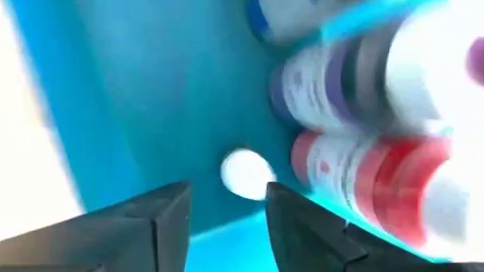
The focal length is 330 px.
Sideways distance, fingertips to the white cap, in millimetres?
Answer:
right 8 millimetres
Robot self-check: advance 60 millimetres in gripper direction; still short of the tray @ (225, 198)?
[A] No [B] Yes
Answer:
[A]
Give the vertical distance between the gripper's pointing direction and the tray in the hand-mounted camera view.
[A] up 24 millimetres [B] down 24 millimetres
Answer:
[B]
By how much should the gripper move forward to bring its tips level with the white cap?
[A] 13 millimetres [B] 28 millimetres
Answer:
[B]
